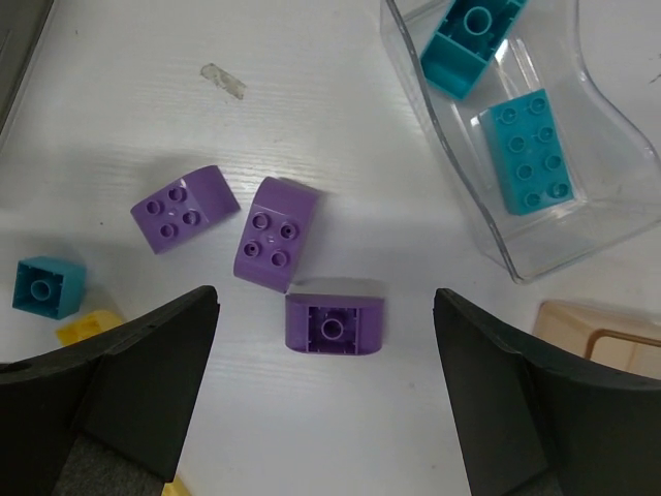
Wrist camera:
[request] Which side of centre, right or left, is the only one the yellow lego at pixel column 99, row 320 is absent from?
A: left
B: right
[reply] B
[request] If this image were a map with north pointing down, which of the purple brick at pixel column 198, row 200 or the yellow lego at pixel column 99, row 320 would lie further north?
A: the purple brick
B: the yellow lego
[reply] B
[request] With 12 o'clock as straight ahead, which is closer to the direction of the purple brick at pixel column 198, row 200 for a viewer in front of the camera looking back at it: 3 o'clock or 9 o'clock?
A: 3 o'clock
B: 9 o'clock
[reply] A
